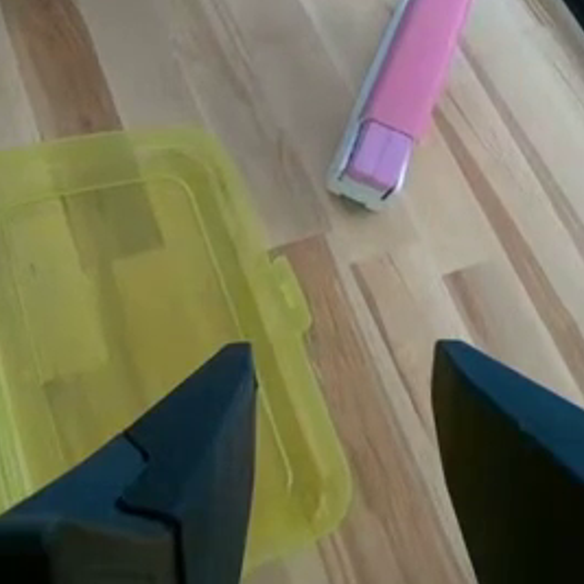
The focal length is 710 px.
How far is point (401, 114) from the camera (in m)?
0.365
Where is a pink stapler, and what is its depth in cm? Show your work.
Position in the image: (392, 117)
Endpoints: (383, 40), (449, 64)
Size in pixels = √((449 − 383)² + (64 − 40)²) = 70 px
Actual size ≈ 3.7 cm
Distance = focal length × actual size ÷ size in pixels = 710 × 3.7 ÷ 70 = 37.5 cm
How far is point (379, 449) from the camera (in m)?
0.344
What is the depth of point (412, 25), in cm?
37.5
